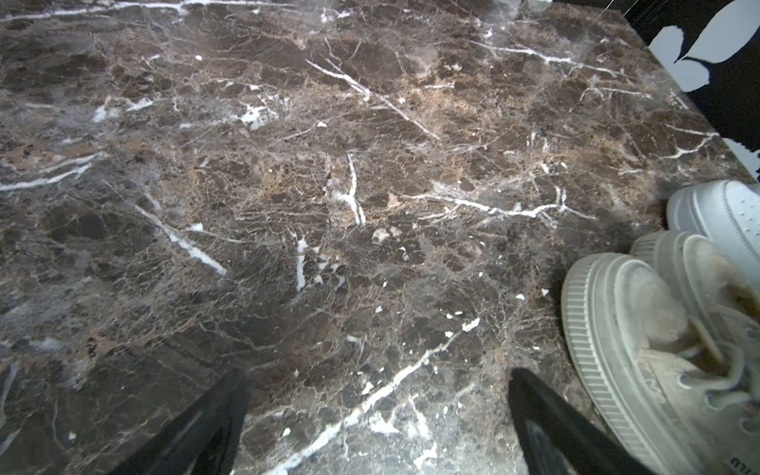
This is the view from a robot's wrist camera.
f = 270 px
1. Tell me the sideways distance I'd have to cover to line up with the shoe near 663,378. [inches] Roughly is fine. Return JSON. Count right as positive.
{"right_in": 8}
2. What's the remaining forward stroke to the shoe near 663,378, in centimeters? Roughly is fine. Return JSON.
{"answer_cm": 6}
